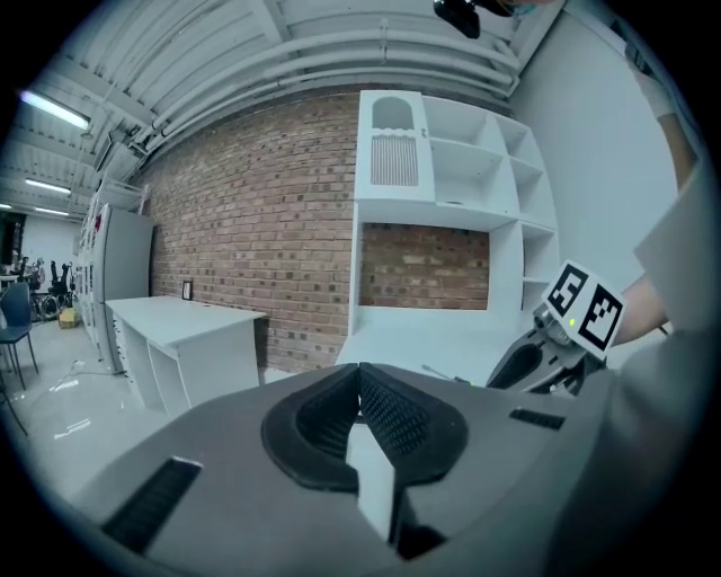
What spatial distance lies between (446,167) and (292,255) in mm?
990

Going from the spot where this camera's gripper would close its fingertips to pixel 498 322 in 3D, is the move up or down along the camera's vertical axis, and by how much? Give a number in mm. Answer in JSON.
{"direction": "down", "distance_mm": 130}

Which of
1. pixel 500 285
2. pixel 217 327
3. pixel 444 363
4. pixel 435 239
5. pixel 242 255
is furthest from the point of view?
pixel 242 255

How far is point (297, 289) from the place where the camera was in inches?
37.54

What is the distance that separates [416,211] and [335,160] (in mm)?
651

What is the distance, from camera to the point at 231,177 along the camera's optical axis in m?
0.966

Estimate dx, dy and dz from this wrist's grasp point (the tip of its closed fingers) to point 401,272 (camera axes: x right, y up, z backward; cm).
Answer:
(22.2, 12.4, -79.3)

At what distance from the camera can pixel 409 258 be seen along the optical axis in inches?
35.31

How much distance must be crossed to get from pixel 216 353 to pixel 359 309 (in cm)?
70.2

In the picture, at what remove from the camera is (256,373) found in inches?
33.91

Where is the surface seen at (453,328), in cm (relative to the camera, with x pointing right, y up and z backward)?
(47.8, -22.0, -78.4)

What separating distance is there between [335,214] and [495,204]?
861 mm

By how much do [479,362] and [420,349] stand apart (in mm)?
180

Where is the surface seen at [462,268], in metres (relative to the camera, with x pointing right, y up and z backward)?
(0.584, 0.093, -0.874)

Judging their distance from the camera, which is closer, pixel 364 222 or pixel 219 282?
pixel 364 222

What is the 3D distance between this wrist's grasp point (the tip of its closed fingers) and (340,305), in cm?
83.8

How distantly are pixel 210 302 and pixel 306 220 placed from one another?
36.87 inches

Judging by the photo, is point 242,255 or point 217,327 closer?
point 217,327

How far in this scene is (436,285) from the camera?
2.919 feet

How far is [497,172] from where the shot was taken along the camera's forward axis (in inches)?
24.17

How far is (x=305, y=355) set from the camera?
0.963 meters

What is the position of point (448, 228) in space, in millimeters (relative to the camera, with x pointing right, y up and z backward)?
(508, 323, -871)

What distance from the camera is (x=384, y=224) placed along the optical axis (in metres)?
0.899

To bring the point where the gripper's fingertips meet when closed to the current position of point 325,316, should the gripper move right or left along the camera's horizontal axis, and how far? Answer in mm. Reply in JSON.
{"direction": "left", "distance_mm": 202}

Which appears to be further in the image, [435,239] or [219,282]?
[219,282]

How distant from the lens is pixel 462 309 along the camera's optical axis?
879 millimetres

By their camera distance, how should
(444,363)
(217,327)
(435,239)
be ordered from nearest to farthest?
1. (444,363)
2. (217,327)
3. (435,239)
